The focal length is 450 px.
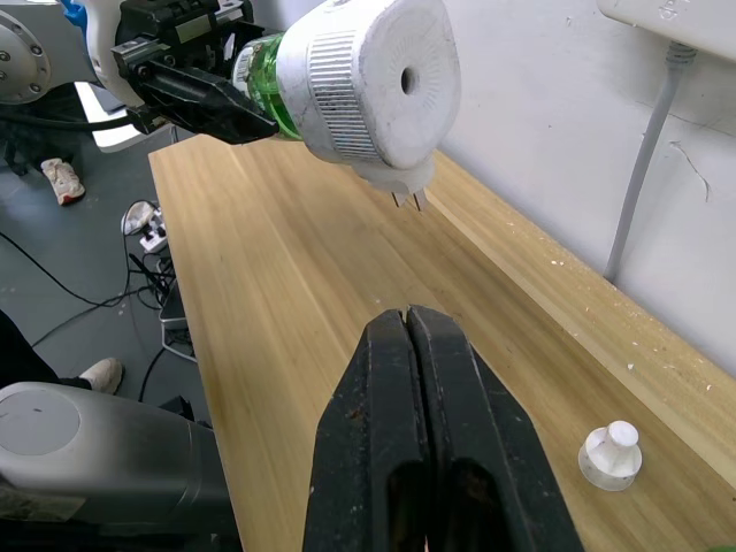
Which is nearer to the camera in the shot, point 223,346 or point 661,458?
point 661,458

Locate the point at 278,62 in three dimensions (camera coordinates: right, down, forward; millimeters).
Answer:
(-32, -77, 159)

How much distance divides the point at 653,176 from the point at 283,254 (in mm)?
287

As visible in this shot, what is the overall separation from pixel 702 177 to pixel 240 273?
337 mm

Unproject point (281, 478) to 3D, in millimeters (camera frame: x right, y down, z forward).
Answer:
(-52, 119, 265)

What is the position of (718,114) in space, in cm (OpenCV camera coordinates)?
(17.0, -7.9, 21.5)

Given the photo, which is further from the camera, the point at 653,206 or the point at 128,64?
the point at 653,206

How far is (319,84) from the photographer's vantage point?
0.486 feet

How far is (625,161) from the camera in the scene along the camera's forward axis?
11.01 inches

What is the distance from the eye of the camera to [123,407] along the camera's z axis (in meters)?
0.381

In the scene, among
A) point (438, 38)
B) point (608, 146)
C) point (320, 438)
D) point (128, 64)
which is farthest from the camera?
point (608, 146)

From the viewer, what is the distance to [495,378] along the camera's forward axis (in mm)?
75

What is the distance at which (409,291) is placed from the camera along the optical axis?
0.350 meters

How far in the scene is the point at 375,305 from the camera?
1.133 feet

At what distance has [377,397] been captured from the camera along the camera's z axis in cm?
6.7

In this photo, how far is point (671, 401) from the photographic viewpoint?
0.263 meters

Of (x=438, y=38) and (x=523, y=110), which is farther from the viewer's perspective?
(x=523, y=110)

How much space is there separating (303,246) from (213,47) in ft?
0.666

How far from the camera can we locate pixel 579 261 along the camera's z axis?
0.347 m

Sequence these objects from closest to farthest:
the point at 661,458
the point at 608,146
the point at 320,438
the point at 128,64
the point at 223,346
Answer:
the point at 320,438 < the point at 128,64 < the point at 661,458 < the point at 608,146 < the point at 223,346

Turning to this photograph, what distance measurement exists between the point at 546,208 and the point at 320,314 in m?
0.207

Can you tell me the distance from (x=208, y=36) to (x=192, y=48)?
0.011m

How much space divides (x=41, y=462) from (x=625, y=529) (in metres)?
0.368
